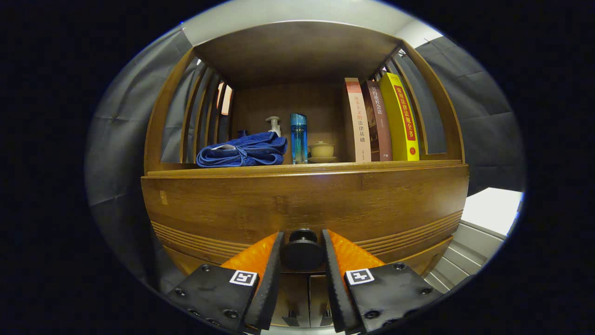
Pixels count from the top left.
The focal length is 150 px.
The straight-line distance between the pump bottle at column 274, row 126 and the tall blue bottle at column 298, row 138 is 10.1cm.
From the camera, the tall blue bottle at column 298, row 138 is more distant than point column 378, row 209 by 30.6cm.
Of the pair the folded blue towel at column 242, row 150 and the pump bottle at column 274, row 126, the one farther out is the pump bottle.
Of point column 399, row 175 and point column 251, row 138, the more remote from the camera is point column 251, row 138.
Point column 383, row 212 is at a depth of 15.9cm.
